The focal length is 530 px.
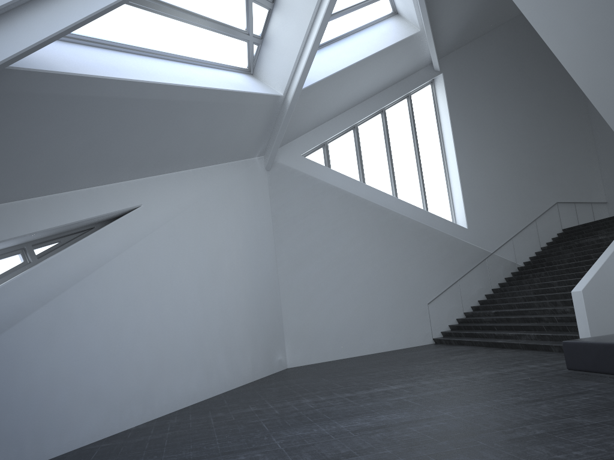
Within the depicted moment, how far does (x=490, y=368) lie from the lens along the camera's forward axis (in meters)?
10.1

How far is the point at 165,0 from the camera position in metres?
9.09

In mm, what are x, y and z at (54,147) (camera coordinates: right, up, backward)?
(-3407, 1120, -7169)

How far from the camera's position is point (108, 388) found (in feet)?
25.7

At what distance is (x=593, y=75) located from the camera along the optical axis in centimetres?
1222

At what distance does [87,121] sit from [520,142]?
705 inches

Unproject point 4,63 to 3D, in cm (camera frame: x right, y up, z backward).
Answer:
(-294, 163, -518)

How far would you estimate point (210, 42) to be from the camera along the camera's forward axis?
36.7ft

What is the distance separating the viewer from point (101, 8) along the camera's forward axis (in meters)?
5.83

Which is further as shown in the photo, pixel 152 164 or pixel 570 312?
pixel 570 312

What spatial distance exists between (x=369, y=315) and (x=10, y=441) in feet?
36.9

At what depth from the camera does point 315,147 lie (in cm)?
1652

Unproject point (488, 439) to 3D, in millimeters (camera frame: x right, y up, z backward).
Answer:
(1805, -2085, -5276)

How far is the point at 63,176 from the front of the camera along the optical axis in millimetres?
7755

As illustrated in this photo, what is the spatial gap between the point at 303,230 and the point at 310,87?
405cm

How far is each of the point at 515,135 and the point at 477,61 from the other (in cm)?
326

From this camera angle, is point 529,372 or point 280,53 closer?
point 529,372

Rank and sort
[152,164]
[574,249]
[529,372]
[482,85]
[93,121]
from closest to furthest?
[93,121] < [529,372] < [152,164] < [574,249] < [482,85]

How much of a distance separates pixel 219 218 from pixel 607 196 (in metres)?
18.7

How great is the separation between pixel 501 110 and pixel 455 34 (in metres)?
3.73

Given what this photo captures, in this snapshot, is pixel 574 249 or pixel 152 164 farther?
pixel 574 249

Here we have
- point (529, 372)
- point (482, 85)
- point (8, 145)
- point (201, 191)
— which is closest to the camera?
point (8, 145)

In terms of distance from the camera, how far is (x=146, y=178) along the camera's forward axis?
9.93m
